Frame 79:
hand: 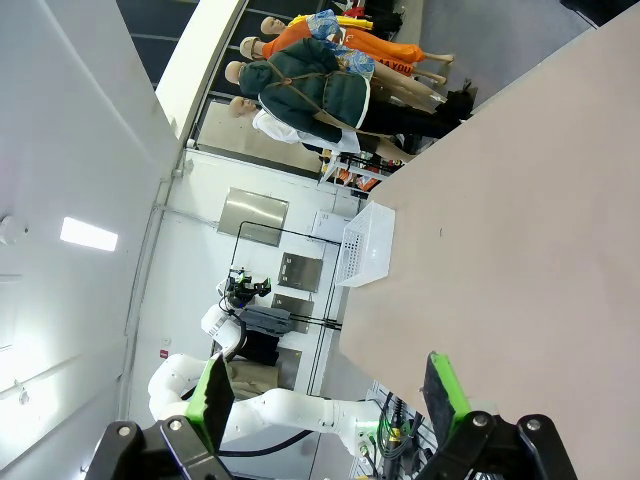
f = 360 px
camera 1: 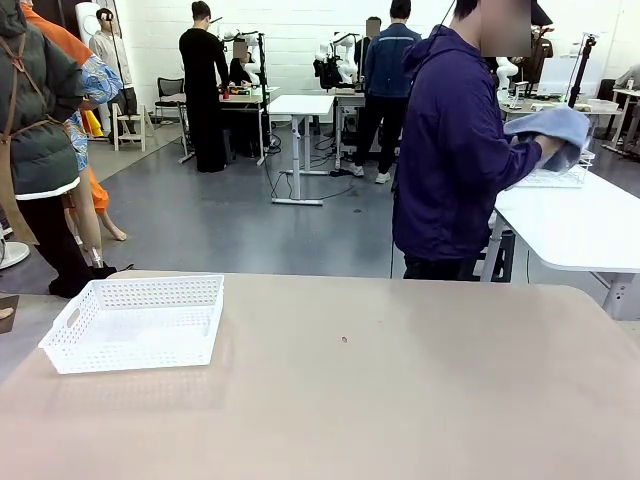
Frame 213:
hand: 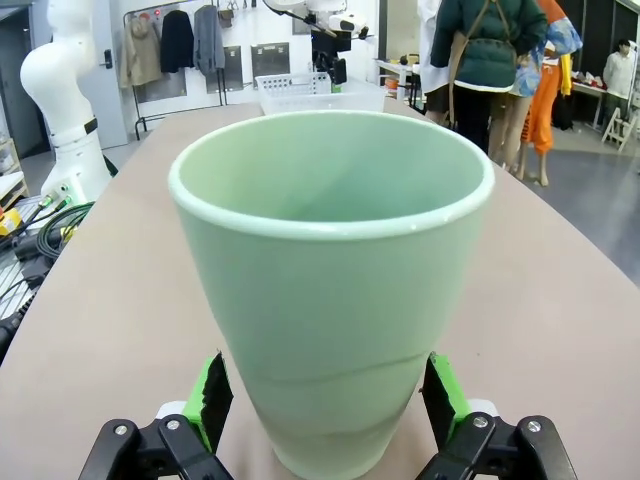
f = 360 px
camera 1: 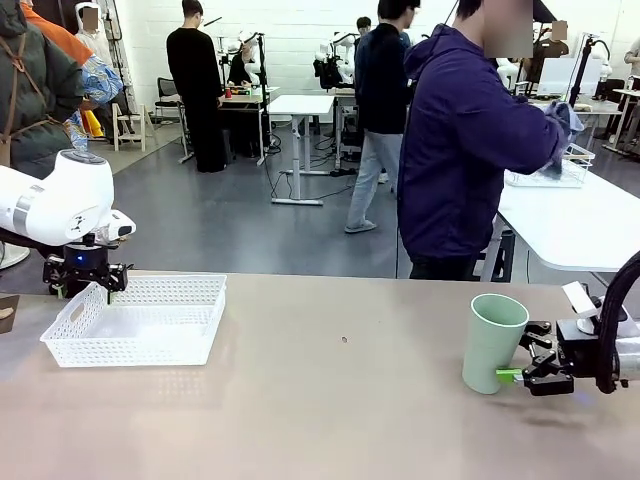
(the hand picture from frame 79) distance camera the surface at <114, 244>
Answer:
2.95 m
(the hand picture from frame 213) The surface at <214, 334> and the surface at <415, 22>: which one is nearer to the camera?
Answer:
The surface at <214, 334>
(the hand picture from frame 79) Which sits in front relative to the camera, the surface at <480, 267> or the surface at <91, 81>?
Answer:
The surface at <480, 267>
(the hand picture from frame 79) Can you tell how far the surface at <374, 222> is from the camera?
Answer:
0.98 m
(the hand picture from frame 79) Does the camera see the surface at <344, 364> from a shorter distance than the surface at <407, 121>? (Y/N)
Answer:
N
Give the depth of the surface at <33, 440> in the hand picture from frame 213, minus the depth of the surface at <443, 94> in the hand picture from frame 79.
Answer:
-2.53 m
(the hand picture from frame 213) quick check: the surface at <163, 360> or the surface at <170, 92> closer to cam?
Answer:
The surface at <163, 360>
